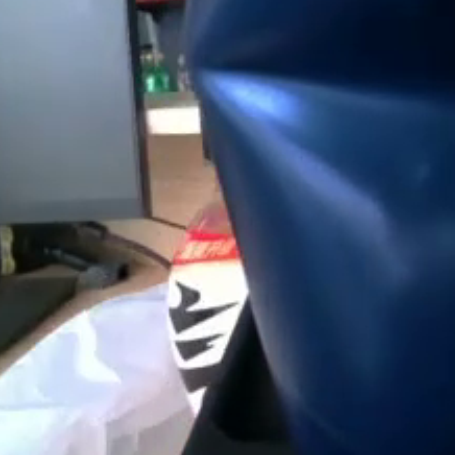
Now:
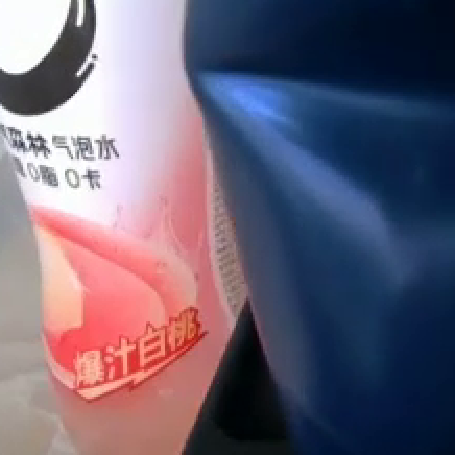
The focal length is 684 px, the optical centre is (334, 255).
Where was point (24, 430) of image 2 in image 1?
out of view
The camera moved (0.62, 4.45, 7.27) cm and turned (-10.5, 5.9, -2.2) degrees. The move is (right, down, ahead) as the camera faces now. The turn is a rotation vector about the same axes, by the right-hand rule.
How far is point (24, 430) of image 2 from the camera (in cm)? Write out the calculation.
In image 1: out of view, so can't triangulate
Depth: about 19.9 cm
